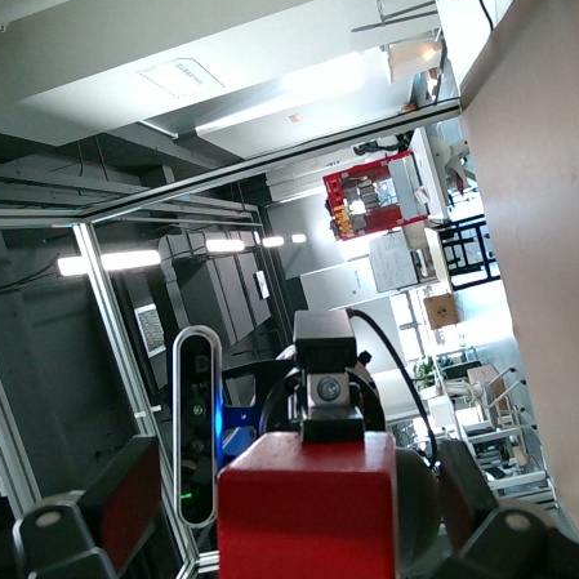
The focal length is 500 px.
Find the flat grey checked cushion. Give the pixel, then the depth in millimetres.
I don't see any flat grey checked cushion in this image.

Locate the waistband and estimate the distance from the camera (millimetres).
I can't tell, because I don't see any waistband.

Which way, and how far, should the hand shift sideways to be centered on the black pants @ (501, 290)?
The camera can't see the black pants from here.

